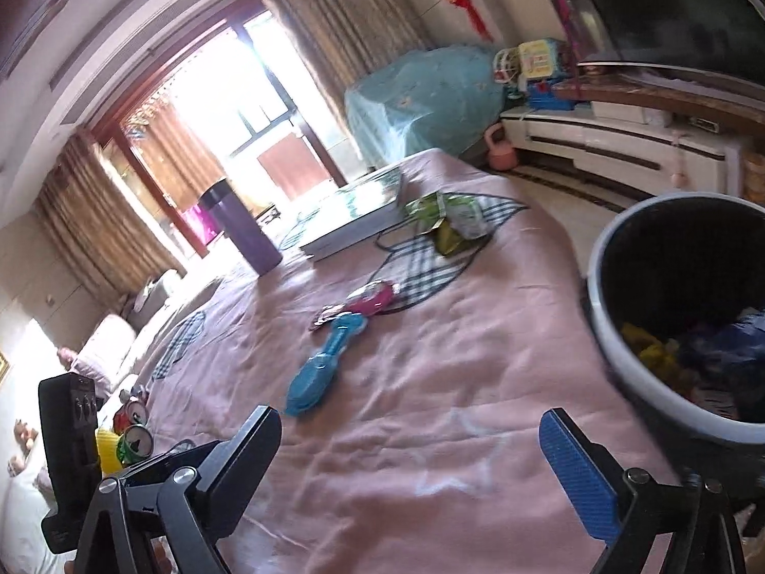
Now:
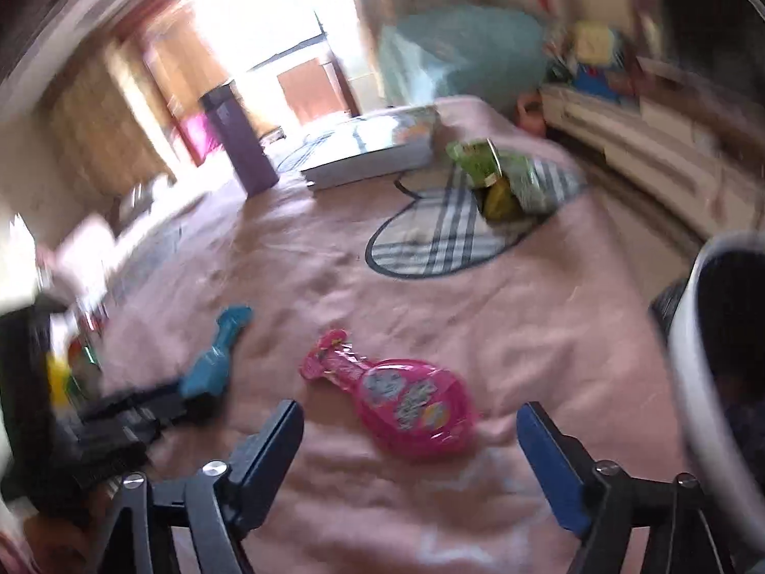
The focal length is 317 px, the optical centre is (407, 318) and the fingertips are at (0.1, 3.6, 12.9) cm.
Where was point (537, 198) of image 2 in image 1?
[478, 228]
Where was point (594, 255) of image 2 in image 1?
[522, 259]
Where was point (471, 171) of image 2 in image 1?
[426, 220]
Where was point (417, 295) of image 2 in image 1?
[397, 323]
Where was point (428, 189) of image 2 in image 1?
[400, 242]
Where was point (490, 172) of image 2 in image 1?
[438, 218]
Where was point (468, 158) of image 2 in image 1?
[423, 210]
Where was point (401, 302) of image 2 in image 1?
[387, 331]
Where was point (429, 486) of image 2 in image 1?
[418, 444]
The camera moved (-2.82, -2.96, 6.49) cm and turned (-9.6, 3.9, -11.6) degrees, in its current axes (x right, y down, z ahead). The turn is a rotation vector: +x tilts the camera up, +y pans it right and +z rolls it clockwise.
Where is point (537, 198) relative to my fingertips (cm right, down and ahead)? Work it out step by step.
Match in image 1: (478, 228)
Lens distortion: too large to triangulate
Estimated depth ≈ 21.2 cm
Right of the camera ≈ 9.8 cm
Down from the camera ≈ -9.0 cm
From the fingertips = (right, down, depth) - fingertips = (9.8, -9.0, 21.2) - (0.1, 3.6, 12.9) = (9.7, -12.6, 8.3) cm
Between the fingers? no
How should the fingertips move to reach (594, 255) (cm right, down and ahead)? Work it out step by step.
Match in image 1: (522, 259)
Lens distortion: too large to triangulate
Estimated depth ≈ 16.6 cm
Right of the camera ≈ 11.4 cm
Down from the camera ≈ -3.8 cm
From the fingertips = (right, down, depth) - fingertips = (11.4, -3.8, 16.6) - (0.1, 3.6, 12.9) = (11.3, -7.4, 3.7) cm
Between the fingers? no
